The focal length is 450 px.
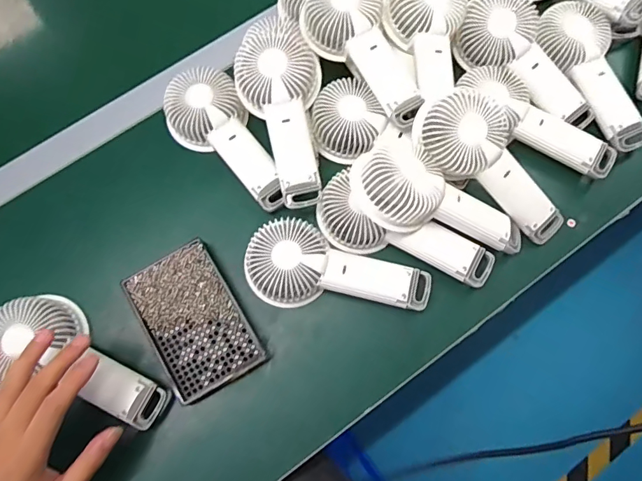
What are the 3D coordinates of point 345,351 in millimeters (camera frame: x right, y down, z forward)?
(25, 112, 454)

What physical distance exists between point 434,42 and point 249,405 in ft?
1.346

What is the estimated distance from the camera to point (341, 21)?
0.464 meters

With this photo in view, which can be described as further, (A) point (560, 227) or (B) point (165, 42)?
(B) point (165, 42)

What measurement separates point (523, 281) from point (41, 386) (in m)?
0.446

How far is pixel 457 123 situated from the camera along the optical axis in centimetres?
42.8

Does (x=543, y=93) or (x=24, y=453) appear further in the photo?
(x=543, y=93)

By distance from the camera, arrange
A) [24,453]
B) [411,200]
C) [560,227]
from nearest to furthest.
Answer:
[24,453], [411,200], [560,227]

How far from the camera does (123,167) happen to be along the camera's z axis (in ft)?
1.673

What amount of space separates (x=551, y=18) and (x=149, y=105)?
462 millimetres

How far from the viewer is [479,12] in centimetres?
47.8

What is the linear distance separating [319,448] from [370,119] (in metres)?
0.328

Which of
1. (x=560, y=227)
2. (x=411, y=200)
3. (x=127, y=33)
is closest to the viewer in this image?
(x=411, y=200)

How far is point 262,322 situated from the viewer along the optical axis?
1.468 ft

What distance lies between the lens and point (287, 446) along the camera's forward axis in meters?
0.429

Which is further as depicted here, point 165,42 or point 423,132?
point 165,42

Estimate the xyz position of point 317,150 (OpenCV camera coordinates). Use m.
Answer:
(-0.004, -0.097, 0.485)

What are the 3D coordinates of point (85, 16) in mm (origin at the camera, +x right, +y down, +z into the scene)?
(-352, -334, 674)

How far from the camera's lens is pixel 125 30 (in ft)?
2.334

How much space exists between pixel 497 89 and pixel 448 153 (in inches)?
4.04

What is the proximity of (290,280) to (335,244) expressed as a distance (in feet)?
0.217

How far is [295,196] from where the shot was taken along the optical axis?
0.459m

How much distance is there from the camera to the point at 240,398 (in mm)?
442
